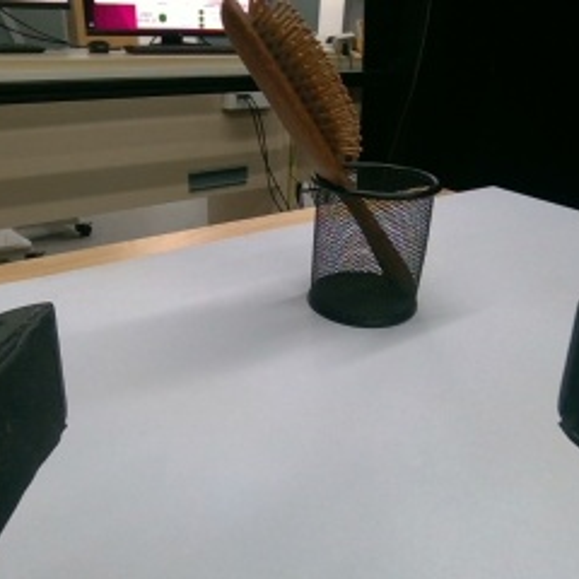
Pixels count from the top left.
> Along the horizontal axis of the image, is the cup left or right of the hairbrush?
right
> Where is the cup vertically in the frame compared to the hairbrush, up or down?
down
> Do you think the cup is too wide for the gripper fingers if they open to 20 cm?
no
